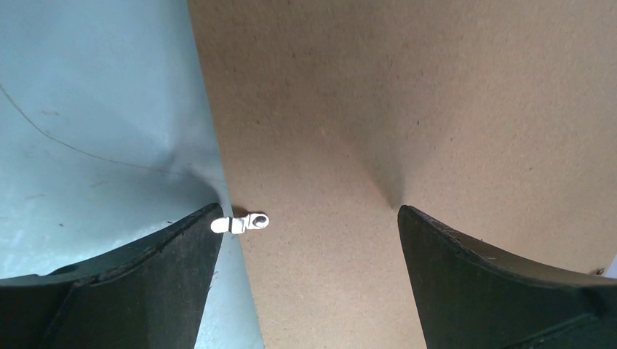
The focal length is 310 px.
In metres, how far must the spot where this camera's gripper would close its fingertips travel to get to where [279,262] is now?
0.03

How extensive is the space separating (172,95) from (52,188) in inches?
1.89

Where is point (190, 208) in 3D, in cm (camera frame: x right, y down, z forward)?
(-5.3, 1.4, 13.9)

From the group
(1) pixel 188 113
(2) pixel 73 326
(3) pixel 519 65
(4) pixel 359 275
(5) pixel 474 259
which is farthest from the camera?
(4) pixel 359 275

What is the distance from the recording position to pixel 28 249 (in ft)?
0.34

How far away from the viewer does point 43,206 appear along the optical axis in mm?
100

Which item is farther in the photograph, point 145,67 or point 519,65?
point 519,65

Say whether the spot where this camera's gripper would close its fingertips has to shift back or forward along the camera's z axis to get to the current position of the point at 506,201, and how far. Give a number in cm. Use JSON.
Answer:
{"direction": "forward", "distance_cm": 3.0}

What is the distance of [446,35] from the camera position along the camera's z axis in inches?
4.79

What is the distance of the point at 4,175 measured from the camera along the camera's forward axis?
89 millimetres

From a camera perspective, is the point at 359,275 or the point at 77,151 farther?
the point at 359,275

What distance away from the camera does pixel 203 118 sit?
120mm

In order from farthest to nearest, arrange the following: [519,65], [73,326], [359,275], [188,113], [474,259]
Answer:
[359,275] → [519,65] → [188,113] → [474,259] → [73,326]

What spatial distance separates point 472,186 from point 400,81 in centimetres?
7.7

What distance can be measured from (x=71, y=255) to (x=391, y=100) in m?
0.14

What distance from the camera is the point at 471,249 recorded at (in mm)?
90

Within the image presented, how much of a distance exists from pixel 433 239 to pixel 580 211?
176 mm

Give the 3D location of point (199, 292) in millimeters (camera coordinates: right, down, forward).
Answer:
(-46, 48, 128)

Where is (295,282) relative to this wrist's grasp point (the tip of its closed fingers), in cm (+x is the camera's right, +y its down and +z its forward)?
(-0.6, 3.8, 1.4)

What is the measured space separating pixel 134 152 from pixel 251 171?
43 millimetres

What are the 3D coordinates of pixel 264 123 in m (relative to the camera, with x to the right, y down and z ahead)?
(-0.018, -0.020, 0.121)

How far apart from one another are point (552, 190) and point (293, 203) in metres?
0.16

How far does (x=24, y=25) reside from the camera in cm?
7.7

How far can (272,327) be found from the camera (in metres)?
0.18

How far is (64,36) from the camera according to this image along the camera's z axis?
8.2 cm

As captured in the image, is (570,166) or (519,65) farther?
(570,166)

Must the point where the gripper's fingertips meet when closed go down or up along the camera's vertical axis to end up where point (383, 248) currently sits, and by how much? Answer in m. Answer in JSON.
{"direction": "down", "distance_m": 0.021}
